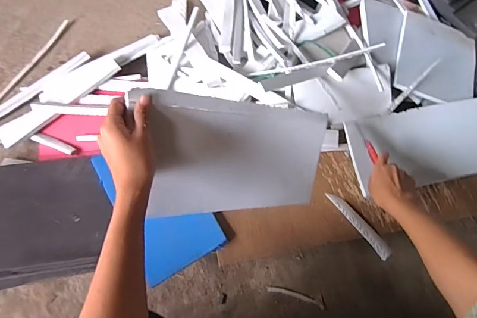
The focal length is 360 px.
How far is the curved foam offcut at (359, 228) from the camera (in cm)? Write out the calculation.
Opposite edges: (327, 193), (387, 260)
Real size: about 16.6 cm
Size in the image = sqrt((387 - 327)^2 + (260 - 193)^2) = 90 px
Distance from the camera = focal length * real size / size in the image = 360 * 16.6 / 90 = 66.4 cm
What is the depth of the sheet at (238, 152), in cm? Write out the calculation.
Opposite edges: (150, 142), (323, 142)
Real size: about 24.5 cm
Size in the image = 323 - 150 = 173 px
Distance from the camera = focal length * real size / size in the image = 360 * 24.5 / 173 = 51.0 cm
